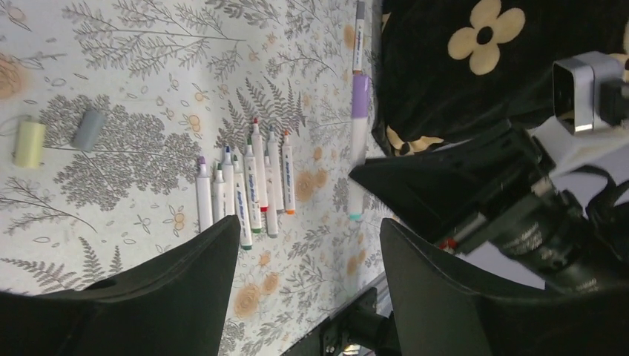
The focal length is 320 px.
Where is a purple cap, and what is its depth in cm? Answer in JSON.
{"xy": [361, 79], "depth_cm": 23.1}
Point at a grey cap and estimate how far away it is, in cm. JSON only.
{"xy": [93, 122], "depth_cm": 23.3}
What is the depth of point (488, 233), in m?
0.215
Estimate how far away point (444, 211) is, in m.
0.237
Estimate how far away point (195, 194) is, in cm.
31.8
